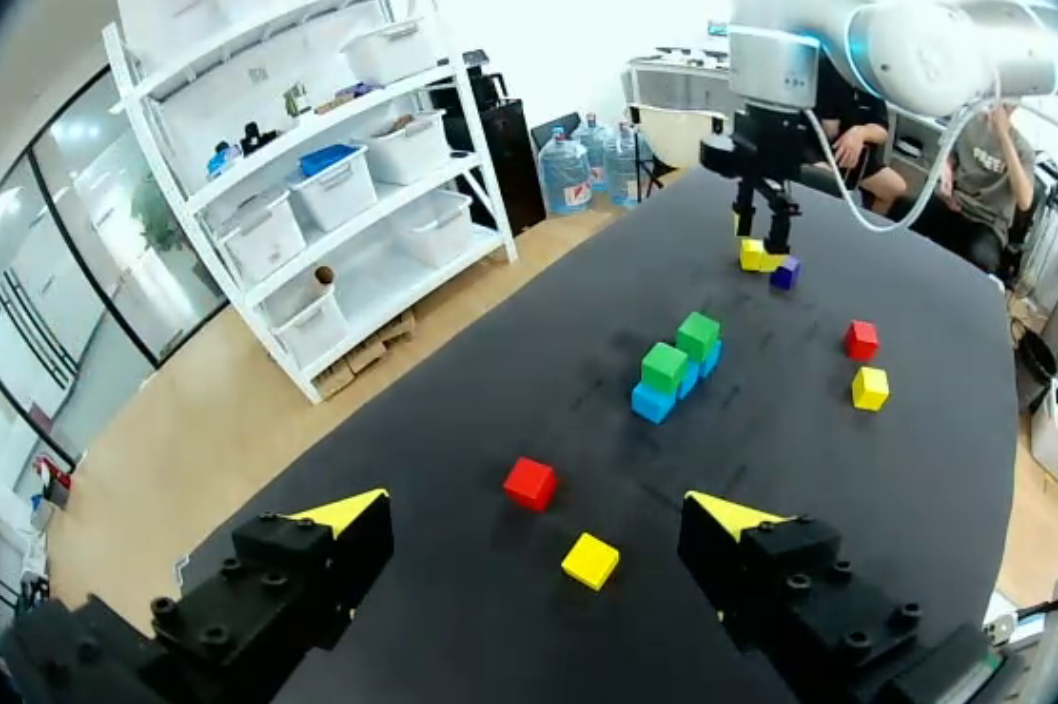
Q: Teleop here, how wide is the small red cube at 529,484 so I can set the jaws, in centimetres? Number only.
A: 3.8
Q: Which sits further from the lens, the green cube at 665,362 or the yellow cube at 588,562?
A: green cube
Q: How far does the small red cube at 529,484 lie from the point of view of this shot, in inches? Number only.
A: 12.0
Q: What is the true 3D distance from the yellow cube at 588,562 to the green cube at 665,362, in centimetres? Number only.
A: 17.2
